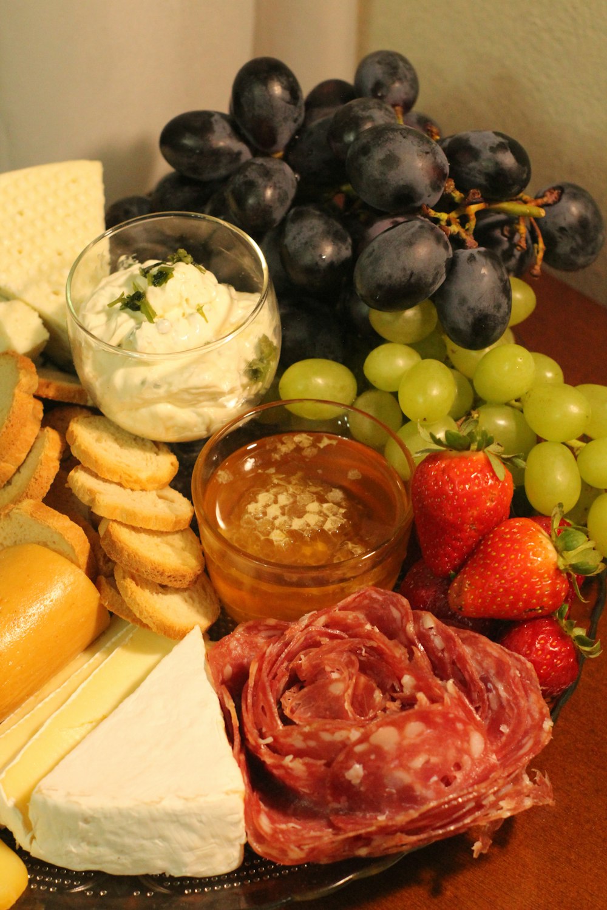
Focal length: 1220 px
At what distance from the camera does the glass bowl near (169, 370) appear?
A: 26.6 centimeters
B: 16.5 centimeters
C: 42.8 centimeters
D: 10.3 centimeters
C
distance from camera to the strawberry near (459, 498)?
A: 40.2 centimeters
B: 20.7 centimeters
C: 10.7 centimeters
A
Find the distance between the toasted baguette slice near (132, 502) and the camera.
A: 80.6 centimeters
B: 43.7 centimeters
B
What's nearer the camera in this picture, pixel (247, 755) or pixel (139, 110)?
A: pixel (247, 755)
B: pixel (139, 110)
A
